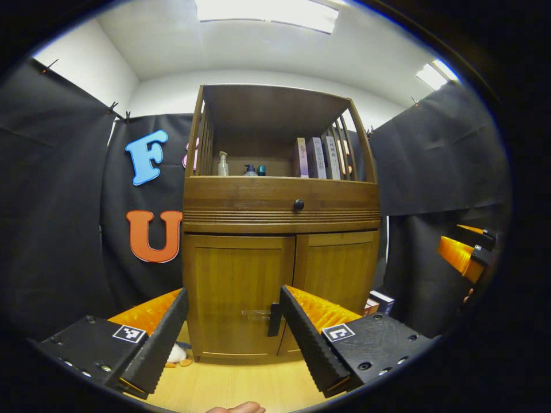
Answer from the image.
foreground pick, point (150, 193) vs point (354, 202): point (354, 202)
point (170, 250)–point (308, 248) distance (mm): 651
depth to point (323, 98) (mm): 581
depth reading for point (170, 250) (mm): 728
true distance point (354, 202) to point (323, 98) (mm): 471
point (183, 157) distance to camera (mm): 813
estimated depth of point (308, 248) (mm): 422
